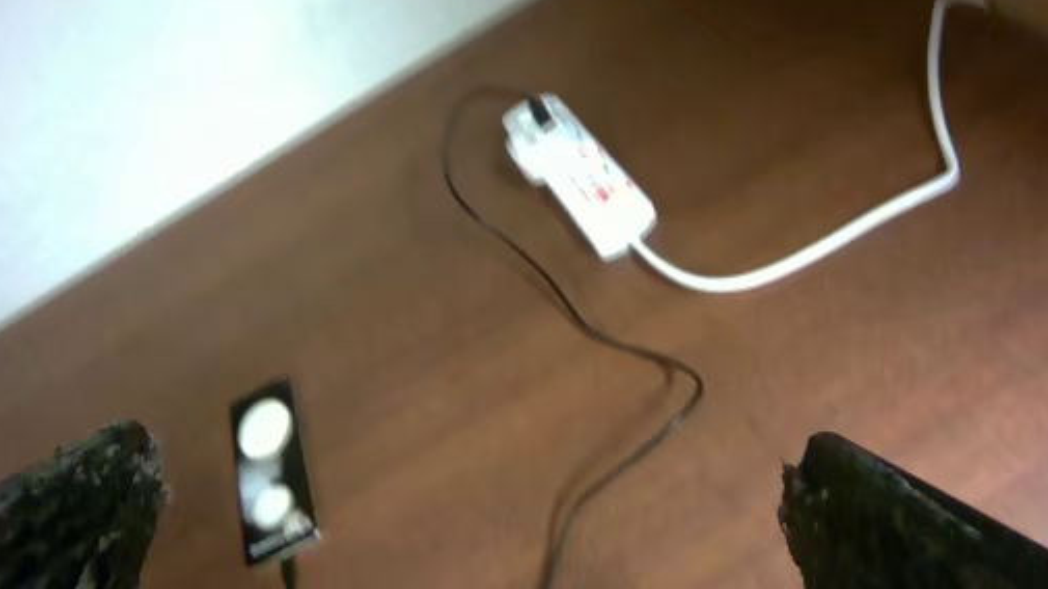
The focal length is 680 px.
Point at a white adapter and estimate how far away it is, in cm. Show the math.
Location: (565, 162)
Edge pixels: (555, 193), (602, 149)
Span in pixels = sqrt((602 - 555)**2 + (193 - 149)**2) = 64 px
Real span ~ 6.3 cm
Distance from the camera = focal length * real span / span in pixels = 680 * 6.3 / 64 = 66.9 cm
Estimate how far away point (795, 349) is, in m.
0.52
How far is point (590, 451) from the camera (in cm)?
53.1
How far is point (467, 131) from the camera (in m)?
0.79
